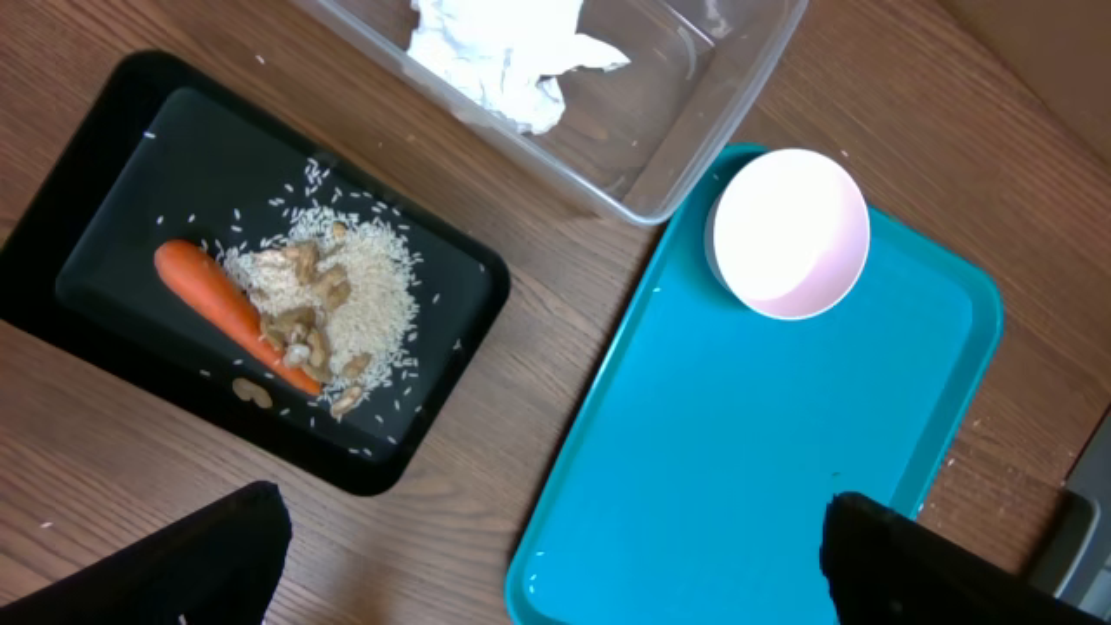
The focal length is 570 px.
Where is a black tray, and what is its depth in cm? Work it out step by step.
Pixel: (179, 153)
Endpoints: (176, 403), (327, 153)
Apparent size = √((327 − 176)² + (403 − 153)²) = 292 px
Real size ≈ 19.8 cm
Distance = focal length × real size ÷ apparent size = 570 × 19.8 ÷ 292 = 38.7 cm
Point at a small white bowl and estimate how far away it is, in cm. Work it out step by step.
Pixel: (788, 231)
Endpoints: (733, 292), (850, 175)
Apparent size = √((850 − 733)² + (292 − 175)²) = 165 px
Real size ≈ 11.5 cm
Distance = focal length × real size ÷ apparent size = 570 × 11.5 ÷ 165 = 39.7 cm
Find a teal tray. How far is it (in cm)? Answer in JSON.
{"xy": [754, 414], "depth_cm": 45.5}
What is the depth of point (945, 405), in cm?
47.9
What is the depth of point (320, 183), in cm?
38.5
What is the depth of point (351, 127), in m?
0.389
